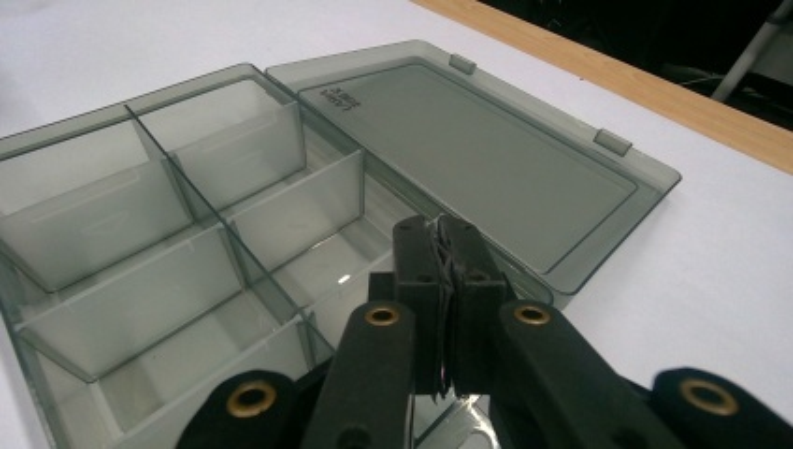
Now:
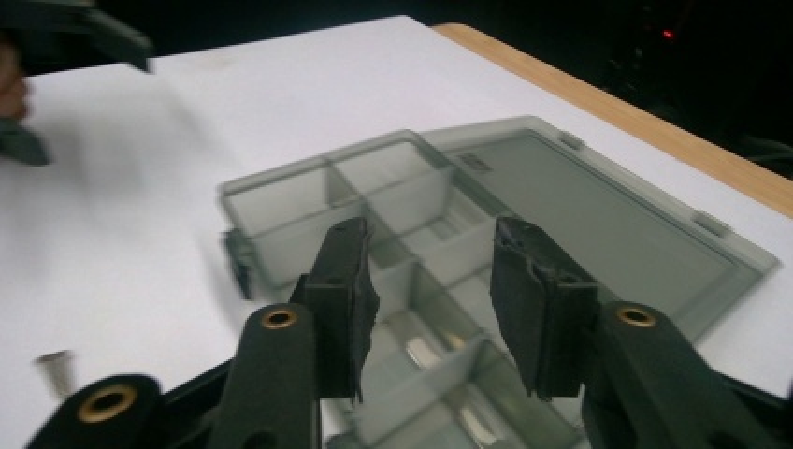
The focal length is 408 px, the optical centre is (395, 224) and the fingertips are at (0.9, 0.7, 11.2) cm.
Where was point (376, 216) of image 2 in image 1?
[184, 175]
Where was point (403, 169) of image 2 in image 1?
[239, 114]
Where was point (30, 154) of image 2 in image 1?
out of view
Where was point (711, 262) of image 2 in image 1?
[612, 186]
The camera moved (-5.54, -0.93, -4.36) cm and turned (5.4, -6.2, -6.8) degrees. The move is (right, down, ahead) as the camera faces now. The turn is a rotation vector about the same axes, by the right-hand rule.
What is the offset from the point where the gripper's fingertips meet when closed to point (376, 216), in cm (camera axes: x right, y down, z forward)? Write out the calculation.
In image 1: (184, 175)
Lens distortion: small
Without the rotation = (184, 175) rotated by (-5.4, 6.2, 6.8) degrees = (243, 194)
Disparity in x = 243 − 376 = -133 px
Pixels from centre = 243 − 395 = -152 px
Depth = (focal length × move right − pixels from centre × move ahead) / disparity = (408 × (-5.54) − (-152) × (-4.36)) / (-133) = (-2260.32 − 662.72) / (-133) = -2923.04 / (-133) = 22.0 cm
Right of the camera = (x − centre x) × depth / focal length = (376 − 395) × 22.0 / 408 = -1.0 cm
Down from the camera = (y − centre y) × depth / focal length = (216 − 224) × 22.0 / 408 = -0.4 cm
Offset = (right, down, depth) − fingertips = (-1.0, -0.4, 22.0) − (0.9, 0.7, 11.2) = (-1.9, -1.1, 10.8) cm
If I closed now, would that point be between the fingertips? no
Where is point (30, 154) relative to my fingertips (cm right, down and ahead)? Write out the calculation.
In image 1: out of view, so can't triangulate
Depth by eye ≈ 20.6 cm
Right of the camera ≈ -18.6 cm
Down from the camera ≈ -3.6 cm
Offset = (right, down, depth) − fingertips = (-18.6, -3.6, 20.6) − (0.9, 0.7, 11.2) = (-19.5, -4.3, 9.4) cm
If I closed now, would that point be between the fingertips? no
